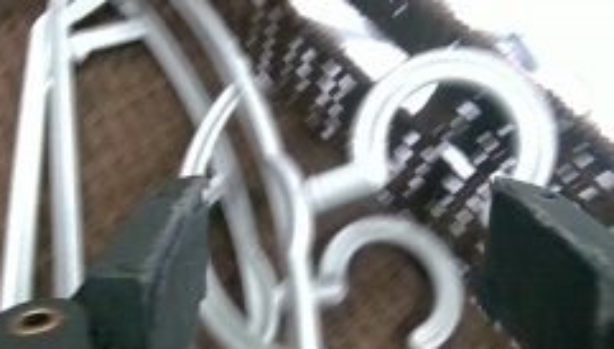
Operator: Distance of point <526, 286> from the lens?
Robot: 9 cm.
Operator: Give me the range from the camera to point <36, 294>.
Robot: 23 cm.
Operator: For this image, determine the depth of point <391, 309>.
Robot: 25 cm.
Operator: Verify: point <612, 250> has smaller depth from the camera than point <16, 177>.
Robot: Yep.
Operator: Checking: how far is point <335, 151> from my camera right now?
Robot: 29 cm.
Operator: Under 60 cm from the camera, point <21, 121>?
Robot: Yep.
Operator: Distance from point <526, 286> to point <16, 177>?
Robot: 22 cm.
